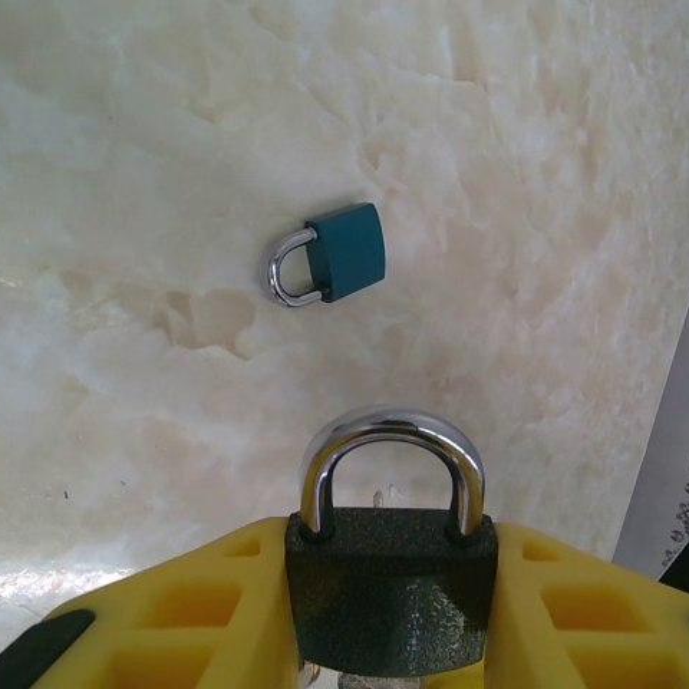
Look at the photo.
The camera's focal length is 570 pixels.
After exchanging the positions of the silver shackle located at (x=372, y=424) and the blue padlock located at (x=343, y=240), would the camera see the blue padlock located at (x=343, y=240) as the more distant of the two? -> No.
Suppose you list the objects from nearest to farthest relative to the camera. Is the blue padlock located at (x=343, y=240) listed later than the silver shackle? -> Yes.
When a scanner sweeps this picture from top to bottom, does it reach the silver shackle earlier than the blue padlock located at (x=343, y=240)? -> No.
